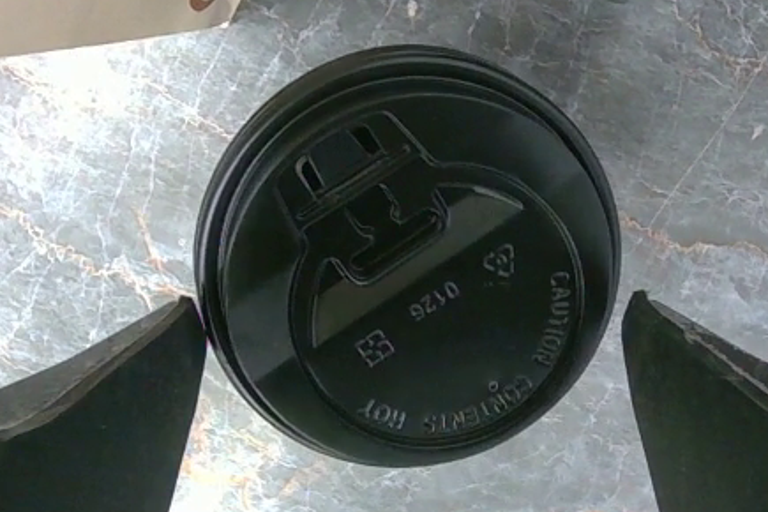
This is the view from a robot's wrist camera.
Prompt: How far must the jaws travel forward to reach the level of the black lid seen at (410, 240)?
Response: 7 millimeters

